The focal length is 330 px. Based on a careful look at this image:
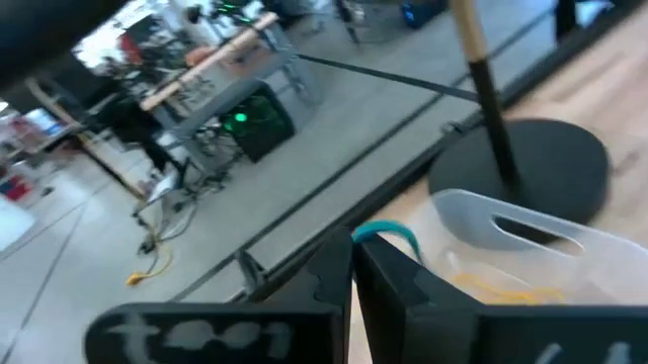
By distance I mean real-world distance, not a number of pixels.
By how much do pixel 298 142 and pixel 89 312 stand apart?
1.997 m

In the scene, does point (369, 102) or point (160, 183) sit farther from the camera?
point (160, 183)

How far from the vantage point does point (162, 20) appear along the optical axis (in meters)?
2.731

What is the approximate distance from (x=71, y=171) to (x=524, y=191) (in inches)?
246.43

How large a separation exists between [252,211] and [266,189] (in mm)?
216

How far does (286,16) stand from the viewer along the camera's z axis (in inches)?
194.77

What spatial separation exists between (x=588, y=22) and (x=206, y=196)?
109.93 inches

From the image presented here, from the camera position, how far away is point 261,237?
6.626ft

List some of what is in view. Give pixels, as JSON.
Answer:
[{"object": "teal rubber band", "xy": [390, 235]}]

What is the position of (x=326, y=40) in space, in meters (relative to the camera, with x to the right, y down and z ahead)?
(0.004, -1.998, 4.520)

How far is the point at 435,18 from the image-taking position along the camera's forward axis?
318.0 centimetres

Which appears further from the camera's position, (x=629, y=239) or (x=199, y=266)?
(x=199, y=266)

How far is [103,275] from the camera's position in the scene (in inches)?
104.26

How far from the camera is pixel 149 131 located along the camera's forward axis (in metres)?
2.941

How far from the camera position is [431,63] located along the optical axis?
258.5 centimetres

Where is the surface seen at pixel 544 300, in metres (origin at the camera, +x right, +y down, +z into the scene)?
(0.160, 0.085, 0.239)

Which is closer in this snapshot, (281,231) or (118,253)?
(281,231)

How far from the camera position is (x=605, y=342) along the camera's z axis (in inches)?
1.43
